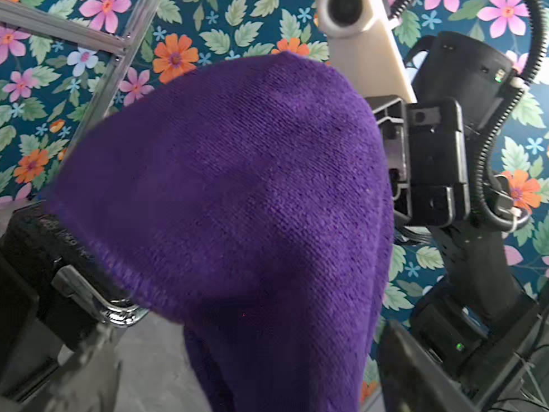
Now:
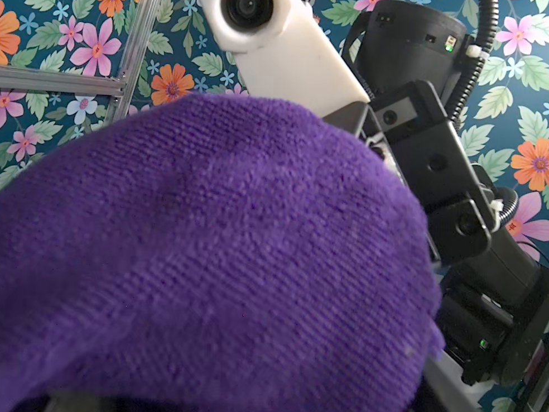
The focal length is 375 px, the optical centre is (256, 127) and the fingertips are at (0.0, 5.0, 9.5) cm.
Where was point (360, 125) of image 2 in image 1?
[384, 106]
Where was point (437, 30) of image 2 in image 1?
[491, 63]
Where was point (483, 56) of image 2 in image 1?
[523, 88]
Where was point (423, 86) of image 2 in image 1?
[451, 102]
